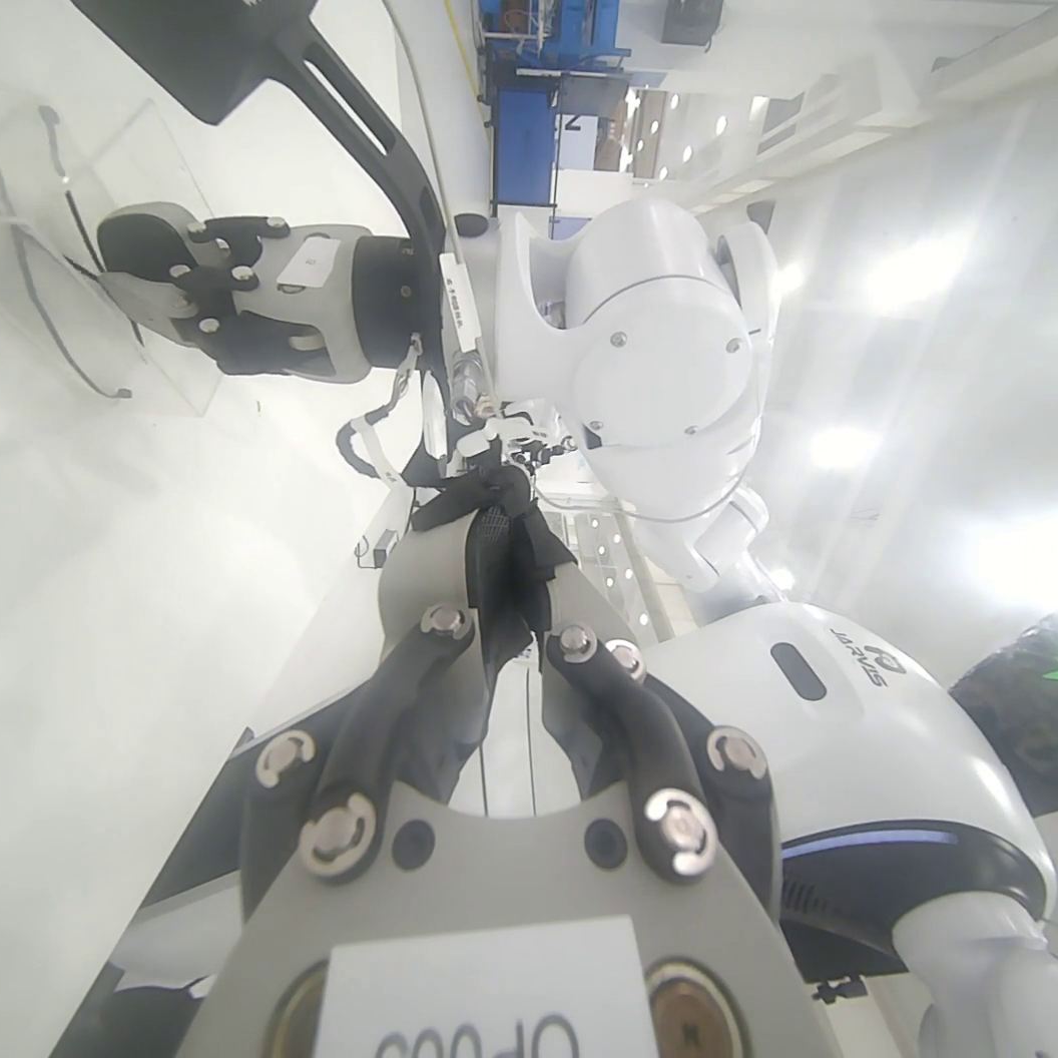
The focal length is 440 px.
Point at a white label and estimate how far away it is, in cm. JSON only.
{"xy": [561, 990], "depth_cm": 4.5}
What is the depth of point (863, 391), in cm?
440.5
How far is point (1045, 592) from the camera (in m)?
3.262
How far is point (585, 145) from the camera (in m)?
5.151
